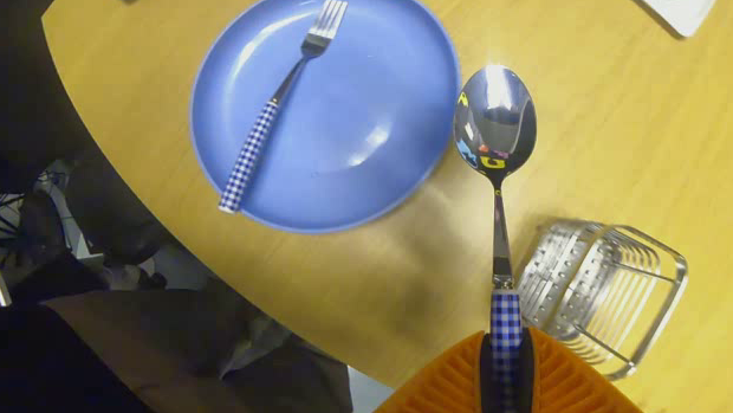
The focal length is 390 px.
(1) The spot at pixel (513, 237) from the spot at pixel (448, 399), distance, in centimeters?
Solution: 20.9
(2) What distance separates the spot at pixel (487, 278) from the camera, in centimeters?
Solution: 28.1
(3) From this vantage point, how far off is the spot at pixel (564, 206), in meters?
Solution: 0.273
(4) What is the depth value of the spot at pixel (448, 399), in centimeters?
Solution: 9.4
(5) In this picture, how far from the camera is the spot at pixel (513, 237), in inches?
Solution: 10.9
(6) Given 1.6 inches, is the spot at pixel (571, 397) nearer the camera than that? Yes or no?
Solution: no
